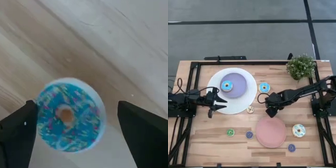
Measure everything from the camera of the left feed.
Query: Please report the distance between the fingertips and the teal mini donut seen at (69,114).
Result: Approximately 11 millimetres.
